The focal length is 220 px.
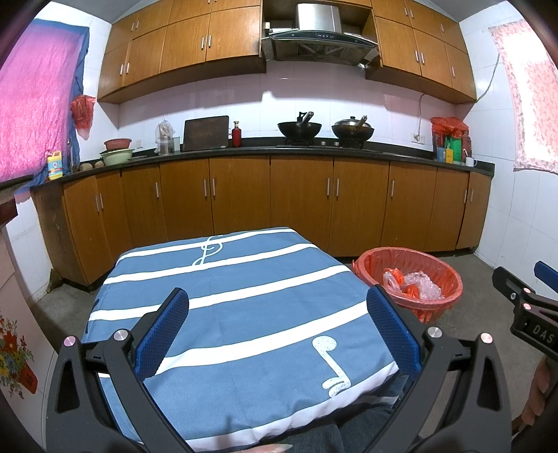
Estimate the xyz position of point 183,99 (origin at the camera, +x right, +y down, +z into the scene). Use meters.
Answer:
(-0.879, -1.172, 1.598)

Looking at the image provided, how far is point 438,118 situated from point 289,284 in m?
2.17

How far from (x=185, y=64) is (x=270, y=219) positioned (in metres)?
1.36

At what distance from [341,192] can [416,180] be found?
0.55 meters

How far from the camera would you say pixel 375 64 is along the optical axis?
47.53 inches

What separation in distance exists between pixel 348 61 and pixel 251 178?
4.475 feet

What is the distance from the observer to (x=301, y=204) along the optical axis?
1.31 m

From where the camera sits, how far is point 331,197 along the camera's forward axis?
1.28m

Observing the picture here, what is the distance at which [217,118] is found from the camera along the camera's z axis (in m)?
1.63

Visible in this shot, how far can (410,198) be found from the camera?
125.1 cm

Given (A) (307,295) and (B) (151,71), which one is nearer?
(A) (307,295)

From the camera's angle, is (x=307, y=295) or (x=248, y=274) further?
(x=248, y=274)

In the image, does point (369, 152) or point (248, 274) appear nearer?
point (248, 274)

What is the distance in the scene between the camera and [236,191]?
1296 mm

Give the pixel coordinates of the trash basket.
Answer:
(450, 296)

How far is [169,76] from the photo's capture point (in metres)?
1.28

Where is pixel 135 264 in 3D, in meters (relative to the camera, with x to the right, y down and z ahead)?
(-0.371, 0.098, 0.462)

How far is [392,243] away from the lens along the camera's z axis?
1.37 metres
